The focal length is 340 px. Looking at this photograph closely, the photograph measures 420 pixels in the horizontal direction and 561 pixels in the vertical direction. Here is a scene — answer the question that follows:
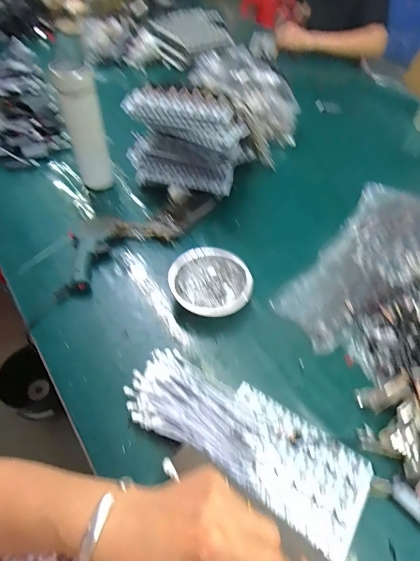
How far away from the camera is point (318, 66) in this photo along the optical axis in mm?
1141

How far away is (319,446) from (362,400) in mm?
104

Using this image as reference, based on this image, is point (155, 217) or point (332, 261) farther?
point (155, 217)

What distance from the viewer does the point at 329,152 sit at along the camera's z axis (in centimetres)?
115.3

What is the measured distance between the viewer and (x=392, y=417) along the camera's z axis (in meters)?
0.449

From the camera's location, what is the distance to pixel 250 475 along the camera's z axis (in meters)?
0.391

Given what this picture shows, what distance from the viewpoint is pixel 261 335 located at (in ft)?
1.763

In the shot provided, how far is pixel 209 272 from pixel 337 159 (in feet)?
2.654

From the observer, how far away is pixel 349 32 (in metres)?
1.103

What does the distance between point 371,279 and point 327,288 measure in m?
0.069

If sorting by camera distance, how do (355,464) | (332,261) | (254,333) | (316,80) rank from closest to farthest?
(355,464) < (254,333) < (332,261) < (316,80)

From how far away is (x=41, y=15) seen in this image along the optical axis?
1149 millimetres

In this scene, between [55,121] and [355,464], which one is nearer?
[355,464]

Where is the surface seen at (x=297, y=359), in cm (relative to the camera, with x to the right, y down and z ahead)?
(13.1, 11.8, 51.1)

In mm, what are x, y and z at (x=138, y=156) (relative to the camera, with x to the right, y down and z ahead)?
(-148, -255, 706)

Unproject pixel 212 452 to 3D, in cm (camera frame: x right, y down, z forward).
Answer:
(0.3, 20.1, 40.1)

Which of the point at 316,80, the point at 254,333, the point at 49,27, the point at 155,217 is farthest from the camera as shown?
the point at 49,27

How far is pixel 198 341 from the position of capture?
538mm

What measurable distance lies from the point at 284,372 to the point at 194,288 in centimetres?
19.8

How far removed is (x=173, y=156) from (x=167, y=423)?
1.674 feet

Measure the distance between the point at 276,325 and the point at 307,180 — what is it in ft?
2.684

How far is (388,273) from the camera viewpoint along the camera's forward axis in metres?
0.535
